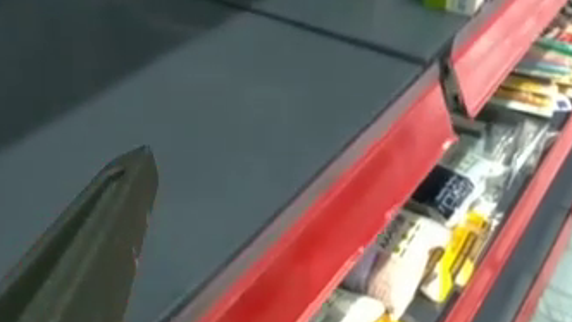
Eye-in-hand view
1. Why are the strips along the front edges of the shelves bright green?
They aren't green; they're red.
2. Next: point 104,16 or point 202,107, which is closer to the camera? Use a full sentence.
Measured from the camera, the closer of point 104,16 and point 202,107 is point 202,107.
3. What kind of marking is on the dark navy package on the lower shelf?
White lettering
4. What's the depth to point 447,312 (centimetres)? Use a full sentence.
The z-distance from the camera to point 447,312 is 67.7 centimetres.
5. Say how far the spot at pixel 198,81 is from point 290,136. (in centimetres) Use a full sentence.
The spot at pixel 198,81 and point 290,136 are 7.7 centimetres apart.
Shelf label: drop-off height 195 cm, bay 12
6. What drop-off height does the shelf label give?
195 cm
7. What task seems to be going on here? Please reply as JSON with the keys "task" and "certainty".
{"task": "possibly stocking or picking items at a store shelf", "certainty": "low"}
